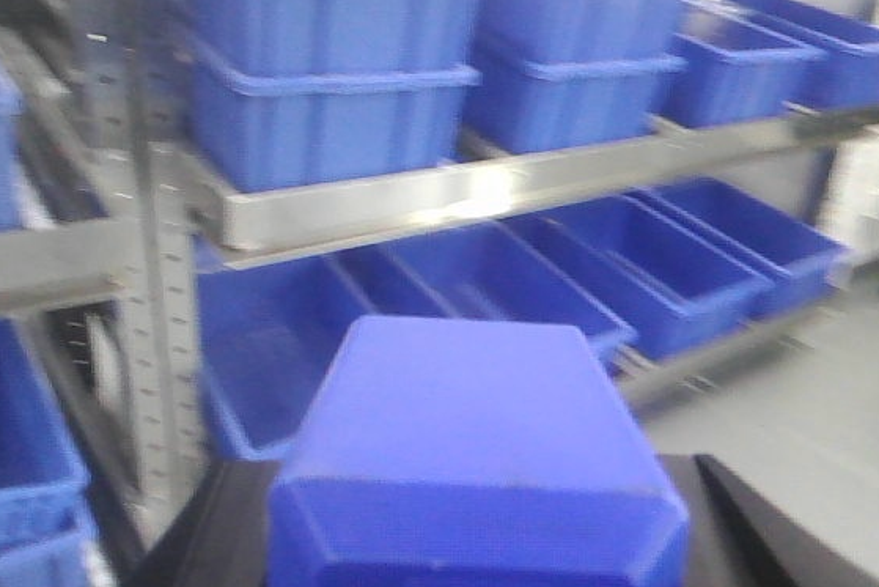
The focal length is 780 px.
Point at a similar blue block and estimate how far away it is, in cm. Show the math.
Location: (478, 513)
Endpoints: (269, 509), (684, 509)
Size in the image = 684 - 269 = 415 px
Physical size ≈ 4.1 cm
Distance = focal length × physical size / size in the image = 780 × 4.1 / 415 = 7.7 cm
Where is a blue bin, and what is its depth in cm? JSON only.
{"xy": [796, 257], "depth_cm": 220.6}
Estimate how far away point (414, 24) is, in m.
1.016
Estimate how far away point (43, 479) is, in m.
1.145
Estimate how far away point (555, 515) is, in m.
0.075
